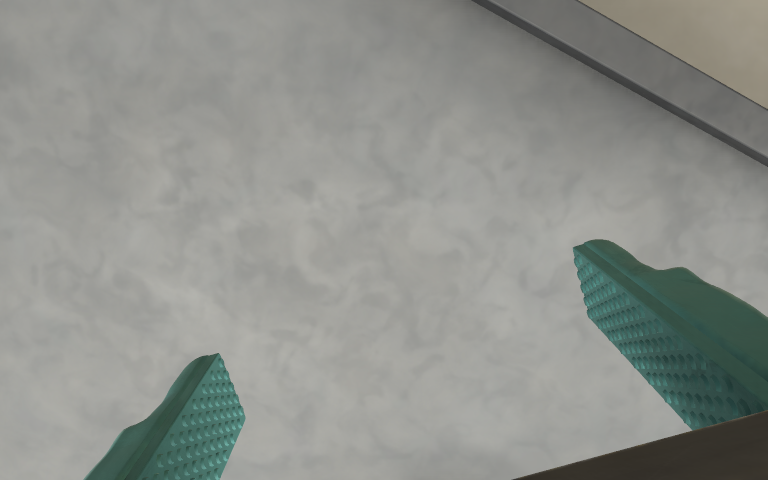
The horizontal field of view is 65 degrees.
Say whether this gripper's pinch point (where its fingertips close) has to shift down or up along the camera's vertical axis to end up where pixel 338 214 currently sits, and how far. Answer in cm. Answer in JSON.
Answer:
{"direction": "up", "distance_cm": 5.0}

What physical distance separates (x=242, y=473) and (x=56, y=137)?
329mm

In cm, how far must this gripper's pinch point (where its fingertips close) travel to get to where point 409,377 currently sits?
35.3

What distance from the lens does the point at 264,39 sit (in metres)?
0.457

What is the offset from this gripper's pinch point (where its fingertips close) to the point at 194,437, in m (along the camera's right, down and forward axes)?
(-0.054, 0.021, -0.032)

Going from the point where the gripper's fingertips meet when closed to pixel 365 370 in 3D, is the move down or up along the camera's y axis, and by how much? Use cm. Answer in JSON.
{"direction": "down", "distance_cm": 8.4}

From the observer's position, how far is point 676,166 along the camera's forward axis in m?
0.480

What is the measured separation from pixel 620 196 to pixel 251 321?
32.3cm

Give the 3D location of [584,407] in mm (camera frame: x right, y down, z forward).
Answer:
(178, 148, 530)

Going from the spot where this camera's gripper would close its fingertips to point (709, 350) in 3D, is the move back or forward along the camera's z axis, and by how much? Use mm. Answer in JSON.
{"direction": "back", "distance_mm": 80}

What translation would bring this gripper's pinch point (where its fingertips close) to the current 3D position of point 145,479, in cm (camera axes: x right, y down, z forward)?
(-5.6, 2.1, -5.8)

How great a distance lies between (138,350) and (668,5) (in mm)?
1298

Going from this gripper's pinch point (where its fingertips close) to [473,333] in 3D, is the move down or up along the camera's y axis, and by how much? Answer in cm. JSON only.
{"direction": "down", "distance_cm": 5.1}

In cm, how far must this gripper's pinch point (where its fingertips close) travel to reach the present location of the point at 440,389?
36.1

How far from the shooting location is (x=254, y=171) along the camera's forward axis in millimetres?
481

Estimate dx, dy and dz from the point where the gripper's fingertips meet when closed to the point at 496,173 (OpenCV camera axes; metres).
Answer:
(0.085, -0.083, 0.298)

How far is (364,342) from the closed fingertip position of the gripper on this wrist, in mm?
338

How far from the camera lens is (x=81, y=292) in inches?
19.88

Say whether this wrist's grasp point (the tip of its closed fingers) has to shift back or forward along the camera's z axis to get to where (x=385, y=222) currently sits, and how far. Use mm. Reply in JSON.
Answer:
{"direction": "forward", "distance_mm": 308}

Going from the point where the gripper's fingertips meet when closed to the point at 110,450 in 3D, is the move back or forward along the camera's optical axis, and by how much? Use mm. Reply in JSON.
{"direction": "back", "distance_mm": 44}
